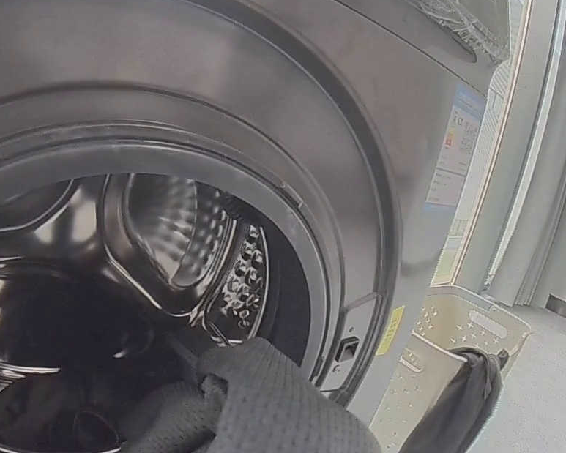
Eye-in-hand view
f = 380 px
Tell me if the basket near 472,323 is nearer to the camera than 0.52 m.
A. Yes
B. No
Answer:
B. No
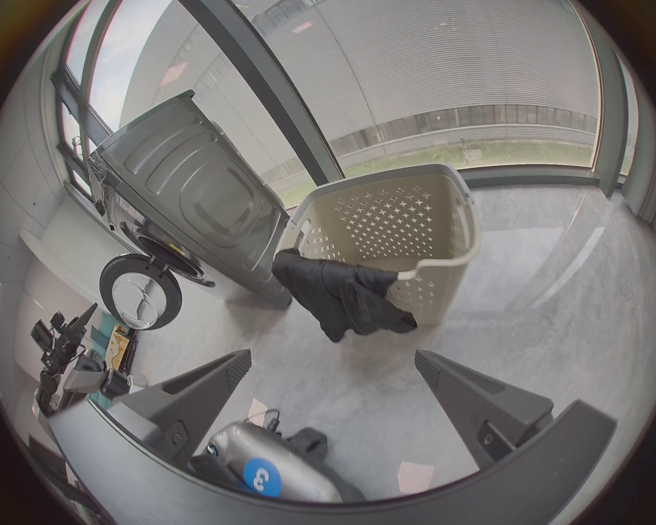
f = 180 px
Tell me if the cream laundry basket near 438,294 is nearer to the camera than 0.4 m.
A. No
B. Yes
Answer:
B. Yes
